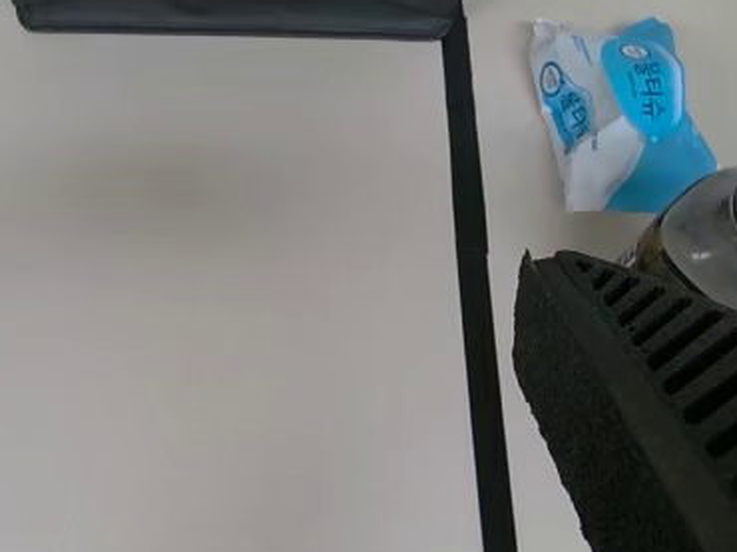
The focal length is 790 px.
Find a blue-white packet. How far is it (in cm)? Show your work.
Location: (628, 146)
Edges: (550, 129), (681, 94)
Size in the image = √((681 − 550)² + (129 − 94)²) = 136 px
Physical size ≈ 7.7 cm
Distance from the camera = focal length × physical size ÷ size in the image = 790 × 7.7 ÷ 136 = 44.7 cm
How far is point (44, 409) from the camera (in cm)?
43.1
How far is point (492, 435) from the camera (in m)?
0.428
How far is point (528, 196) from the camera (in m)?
0.490
